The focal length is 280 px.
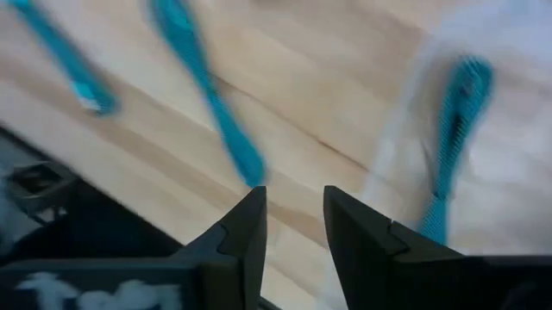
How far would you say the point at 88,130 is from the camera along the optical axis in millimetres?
295

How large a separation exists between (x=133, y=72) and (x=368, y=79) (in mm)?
199

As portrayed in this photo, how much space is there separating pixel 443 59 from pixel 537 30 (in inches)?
1.71

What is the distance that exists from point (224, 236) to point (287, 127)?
0.514 feet

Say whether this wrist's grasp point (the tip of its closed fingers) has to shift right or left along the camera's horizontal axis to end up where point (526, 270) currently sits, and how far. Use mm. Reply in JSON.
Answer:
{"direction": "right", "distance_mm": 21}

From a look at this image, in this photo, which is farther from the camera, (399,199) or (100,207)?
(100,207)

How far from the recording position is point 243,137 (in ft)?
0.751

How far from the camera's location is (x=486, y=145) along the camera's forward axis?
17.4cm

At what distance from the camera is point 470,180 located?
0.185 meters

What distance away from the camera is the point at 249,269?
6.4cm

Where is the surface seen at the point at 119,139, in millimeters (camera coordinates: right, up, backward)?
(-158, 14, -284)

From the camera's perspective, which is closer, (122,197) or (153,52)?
(153,52)

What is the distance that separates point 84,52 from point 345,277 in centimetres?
29.3

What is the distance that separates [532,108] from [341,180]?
0.122 m

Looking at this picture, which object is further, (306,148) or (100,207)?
(100,207)

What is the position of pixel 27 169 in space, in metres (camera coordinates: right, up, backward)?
(-0.294, -0.018, -0.330)

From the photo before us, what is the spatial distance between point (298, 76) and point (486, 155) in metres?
0.132

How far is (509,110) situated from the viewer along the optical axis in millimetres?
164

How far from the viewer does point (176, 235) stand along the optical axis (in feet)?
1.015

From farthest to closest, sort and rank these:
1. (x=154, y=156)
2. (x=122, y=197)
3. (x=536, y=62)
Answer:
1. (x=122, y=197)
2. (x=154, y=156)
3. (x=536, y=62)

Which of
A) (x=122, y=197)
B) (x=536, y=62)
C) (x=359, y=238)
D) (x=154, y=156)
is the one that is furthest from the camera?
(x=122, y=197)

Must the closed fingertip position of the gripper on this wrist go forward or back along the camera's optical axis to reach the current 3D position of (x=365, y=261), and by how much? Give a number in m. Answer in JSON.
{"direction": "back", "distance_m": 0.037}

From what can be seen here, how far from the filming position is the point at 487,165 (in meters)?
0.178

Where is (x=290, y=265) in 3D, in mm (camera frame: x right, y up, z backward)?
(15, -107, -268)

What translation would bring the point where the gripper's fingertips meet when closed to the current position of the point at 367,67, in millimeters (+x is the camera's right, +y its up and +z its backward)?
(50, 75, -72)

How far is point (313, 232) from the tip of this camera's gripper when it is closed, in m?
0.146

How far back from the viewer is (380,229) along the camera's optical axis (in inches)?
2.78
